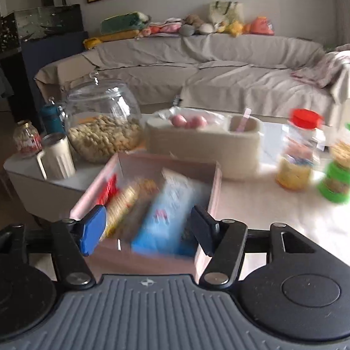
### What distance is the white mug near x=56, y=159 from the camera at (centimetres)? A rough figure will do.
71 centimeters

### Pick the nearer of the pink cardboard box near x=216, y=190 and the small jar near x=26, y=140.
the pink cardboard box

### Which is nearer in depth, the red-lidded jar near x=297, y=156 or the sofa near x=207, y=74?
the red-lidded jar

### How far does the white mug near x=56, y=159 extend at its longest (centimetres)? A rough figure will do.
16 centimeters

